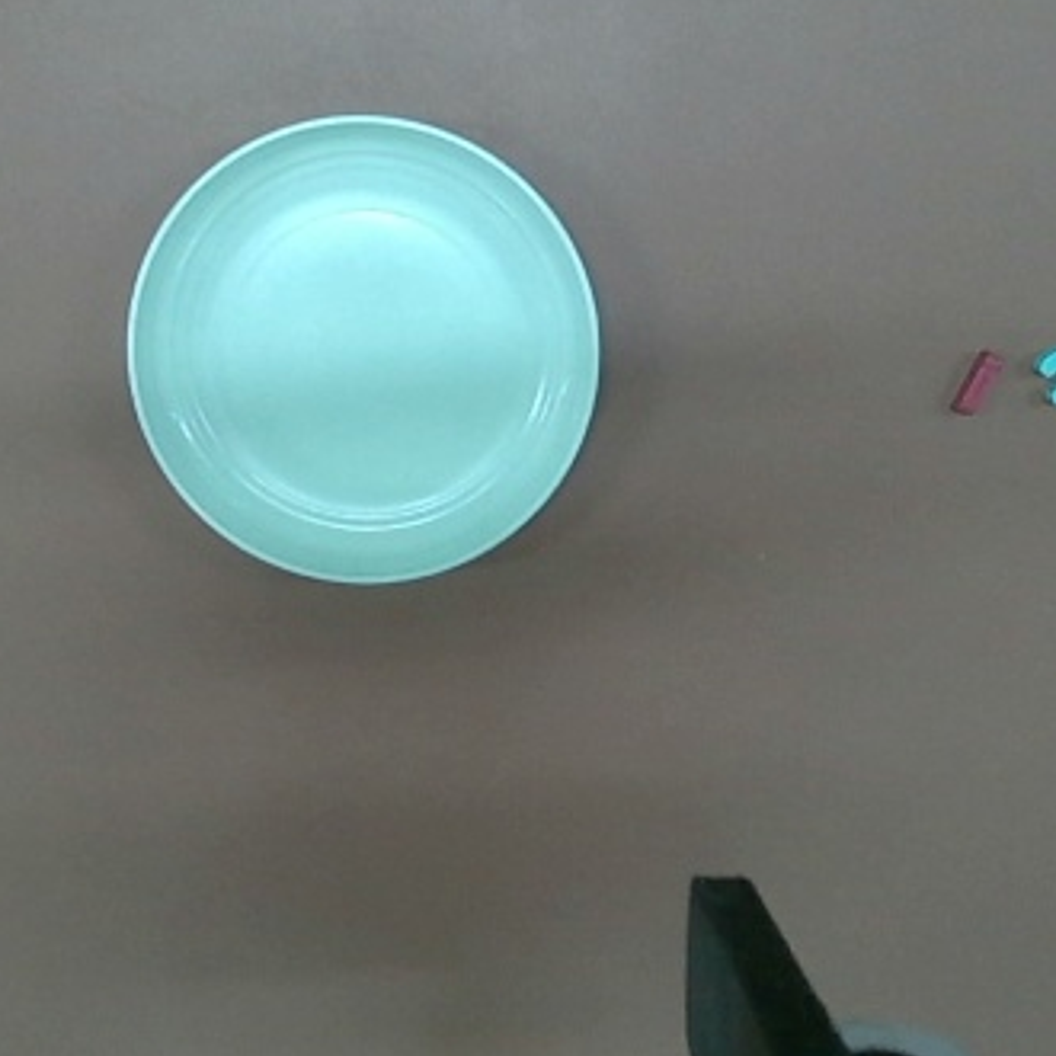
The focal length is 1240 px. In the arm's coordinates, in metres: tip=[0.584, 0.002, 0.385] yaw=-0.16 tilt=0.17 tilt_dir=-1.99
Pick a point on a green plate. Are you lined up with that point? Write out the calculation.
Green plate: at (366, 350)
Where the gripper would land: (417, 355)
Error right in the picture ≈ -0.023 m
Error up in the picture ≈ 0.002 m
Picture right, in the arm's axes = (cos(yaw), sin(yaw)) = (cos(-0.16), sin(-0.16)) = (0.987, -0.159)
Picture up, in the arm's axes = (-sin(yaw), cos(yaw)) = (0.159, 0.987)
Move = error right · picture right + error up · picture up = -0.023 · (0.987, -0.159) + 0.002 · (0.159, 0.987) = (-0.022, 0.006) m
Goal = tip + move = (0.584, 0.002) + (-0.022, 0.006) = (0.562, 0.008) m
Length of the move = √((-0.022)² + 0.006²) = 0.023 m
Lined up (within 0.02 m)? 0.023 ≥ 0.02, so no
